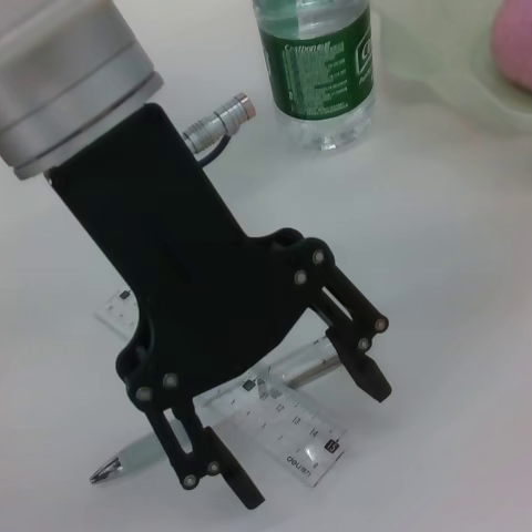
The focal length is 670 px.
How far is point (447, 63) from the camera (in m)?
0.421
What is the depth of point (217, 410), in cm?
31.2
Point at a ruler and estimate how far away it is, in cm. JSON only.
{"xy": [300, 435], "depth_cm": 30.4}
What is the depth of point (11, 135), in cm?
18.3
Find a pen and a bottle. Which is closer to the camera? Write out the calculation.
Pen: pixel (128, 460), depth ≈ 30.7 cm
Bottle: pixel (316, 67), depth ≈ 35.2 cm
Depths: 30.7 < 35.2
Answer: pen
